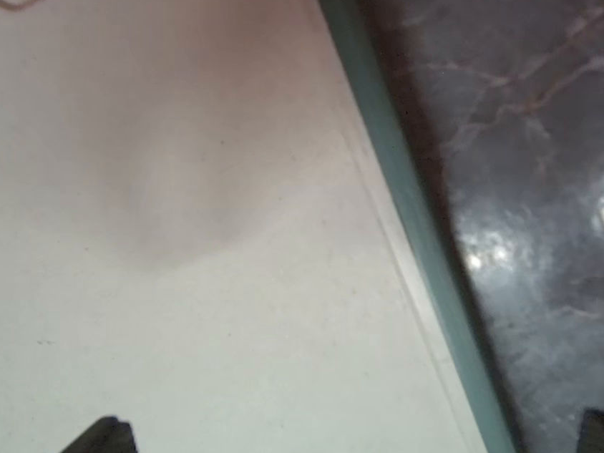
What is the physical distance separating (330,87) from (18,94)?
2.74 inches

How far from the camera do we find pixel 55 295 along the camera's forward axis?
0.137 metres

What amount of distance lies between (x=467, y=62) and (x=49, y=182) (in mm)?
99

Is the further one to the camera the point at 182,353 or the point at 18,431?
the point at 18,431

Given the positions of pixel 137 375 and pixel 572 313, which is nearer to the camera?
pixel 572 313

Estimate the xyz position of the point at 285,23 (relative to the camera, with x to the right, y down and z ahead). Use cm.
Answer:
(-0.3, -3.7, 9.1)

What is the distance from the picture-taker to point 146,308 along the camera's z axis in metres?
0.133

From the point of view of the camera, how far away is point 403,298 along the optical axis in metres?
0.118

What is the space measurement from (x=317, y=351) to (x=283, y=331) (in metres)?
0.010

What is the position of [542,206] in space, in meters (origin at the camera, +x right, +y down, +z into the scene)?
(0.053, -0.004, 0.101)

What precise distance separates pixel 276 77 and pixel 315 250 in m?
0.039

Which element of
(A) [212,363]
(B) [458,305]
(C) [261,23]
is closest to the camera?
(C) [261,23]

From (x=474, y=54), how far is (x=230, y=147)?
54mm

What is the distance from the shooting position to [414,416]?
13.4 cm

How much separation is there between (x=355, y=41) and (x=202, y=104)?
35 mm

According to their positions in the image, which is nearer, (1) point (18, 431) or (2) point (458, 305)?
(2) point (458, 305)

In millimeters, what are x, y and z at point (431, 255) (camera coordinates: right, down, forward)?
(30, 6, 111)

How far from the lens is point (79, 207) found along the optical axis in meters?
0.122

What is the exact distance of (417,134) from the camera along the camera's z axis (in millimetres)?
101

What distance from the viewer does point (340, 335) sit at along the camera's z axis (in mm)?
126

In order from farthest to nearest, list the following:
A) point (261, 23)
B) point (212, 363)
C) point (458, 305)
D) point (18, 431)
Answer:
point (18, 431)
point (212, 363)
point (458, 305)
point (261, 23)

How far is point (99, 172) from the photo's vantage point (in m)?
0.116

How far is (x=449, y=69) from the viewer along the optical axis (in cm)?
9.3
